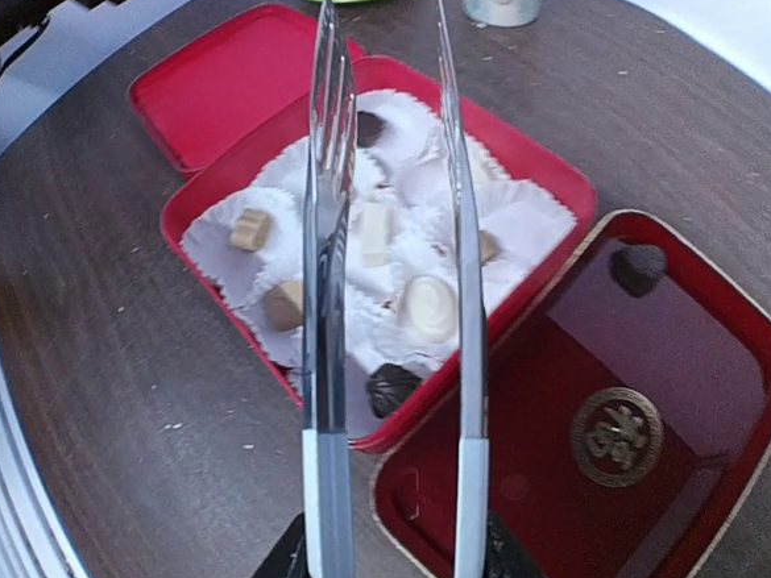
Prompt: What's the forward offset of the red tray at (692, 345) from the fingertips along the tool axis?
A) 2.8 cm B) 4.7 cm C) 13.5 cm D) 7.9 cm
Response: C

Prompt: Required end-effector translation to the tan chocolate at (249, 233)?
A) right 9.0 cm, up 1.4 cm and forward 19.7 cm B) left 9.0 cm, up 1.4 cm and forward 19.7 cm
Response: B

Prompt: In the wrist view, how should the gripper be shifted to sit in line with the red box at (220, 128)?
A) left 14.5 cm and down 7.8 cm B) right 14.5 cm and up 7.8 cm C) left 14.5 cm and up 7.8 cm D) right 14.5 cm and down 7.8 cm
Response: C

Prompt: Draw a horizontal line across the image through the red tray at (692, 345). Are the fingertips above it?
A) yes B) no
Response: B

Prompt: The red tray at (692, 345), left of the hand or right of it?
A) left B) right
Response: B

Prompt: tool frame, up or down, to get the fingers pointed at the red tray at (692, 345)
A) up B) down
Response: B

